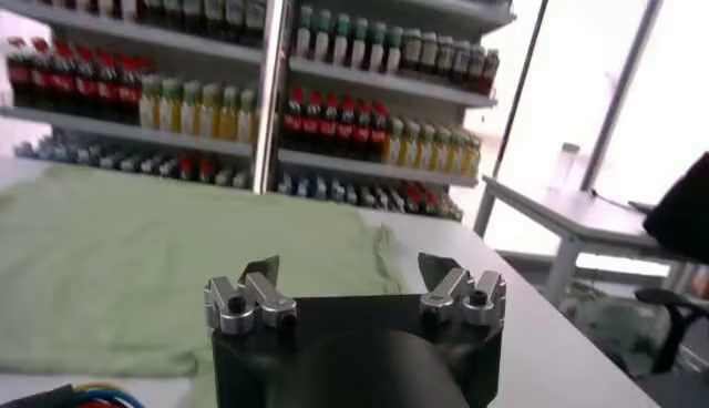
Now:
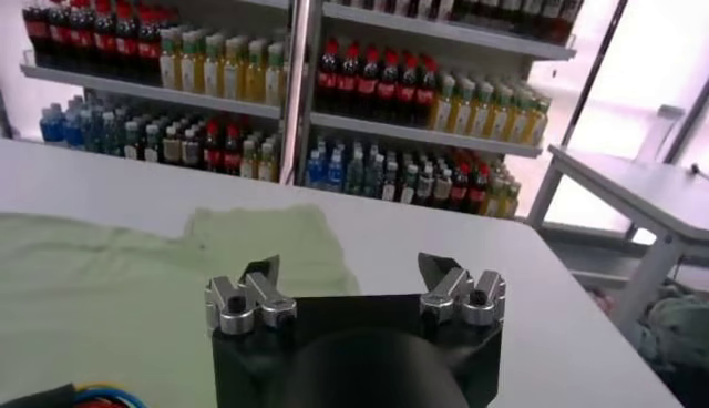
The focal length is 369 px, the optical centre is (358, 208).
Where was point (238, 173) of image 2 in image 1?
hidden
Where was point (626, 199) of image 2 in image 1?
[543, 213]
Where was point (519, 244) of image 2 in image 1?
[457, 236]
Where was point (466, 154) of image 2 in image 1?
[416, 187]
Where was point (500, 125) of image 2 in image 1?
[442, 160]
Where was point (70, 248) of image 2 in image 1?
[123, 231]
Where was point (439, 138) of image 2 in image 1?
[392, 171]
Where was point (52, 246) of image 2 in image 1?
[109, 230]
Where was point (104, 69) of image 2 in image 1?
[83, 111]
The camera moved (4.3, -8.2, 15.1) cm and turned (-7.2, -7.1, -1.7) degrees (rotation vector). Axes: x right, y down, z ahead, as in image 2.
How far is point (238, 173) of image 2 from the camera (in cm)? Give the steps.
Match in image 1: hidden, so can't triangulate
Depth by eye ~ 142.6 cm
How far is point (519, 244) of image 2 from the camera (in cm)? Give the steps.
Match in image 1: (457, 236)
Lens distortion: small
Without the rotation = (457, 236) rotated by (7.2, 7.1, 1.7) degrees = (508, 193)
Disparity in y = 193 - 244 = -51 px
Pixels from centre = 193 - 208 = -15 px
Depth = (focal length * move down - pixels from centre * move ahead) / disparity = (369 * (-8.2) - (-15) * 15.1) / (-51) = (-3025.8 - (-226.5)) / (-51) = -2799.3 / (-51) = 54.9 cm
